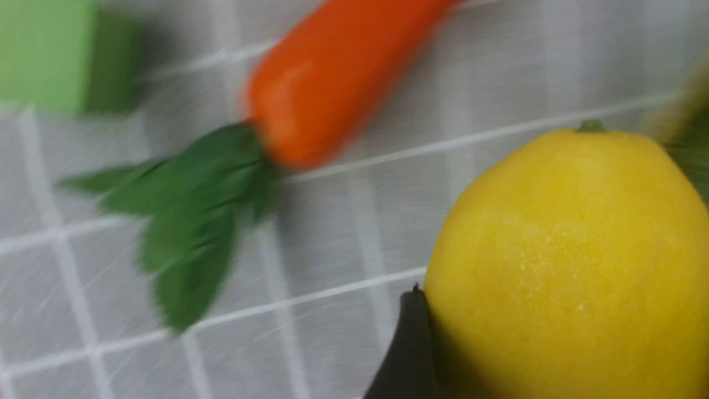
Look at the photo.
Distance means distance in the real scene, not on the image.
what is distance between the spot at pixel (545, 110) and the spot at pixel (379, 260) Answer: 87 mm
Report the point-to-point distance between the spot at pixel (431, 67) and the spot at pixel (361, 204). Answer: 59 mm
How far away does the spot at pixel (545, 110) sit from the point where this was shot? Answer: 193 mm
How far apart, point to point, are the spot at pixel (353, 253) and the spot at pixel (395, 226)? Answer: 20 mm
